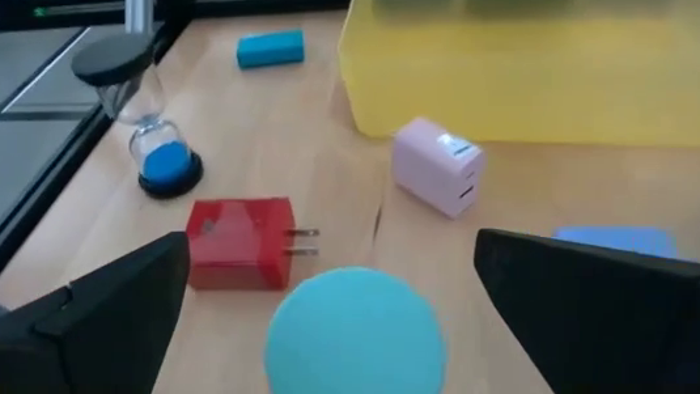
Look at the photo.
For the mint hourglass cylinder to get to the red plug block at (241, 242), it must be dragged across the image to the left.
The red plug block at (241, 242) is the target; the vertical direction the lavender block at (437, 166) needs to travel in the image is down.
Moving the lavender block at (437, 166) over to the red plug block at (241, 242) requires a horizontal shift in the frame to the left.
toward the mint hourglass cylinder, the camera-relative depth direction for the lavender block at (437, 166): closer
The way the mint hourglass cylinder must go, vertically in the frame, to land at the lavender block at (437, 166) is up.
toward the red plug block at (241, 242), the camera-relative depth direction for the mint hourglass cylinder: farther
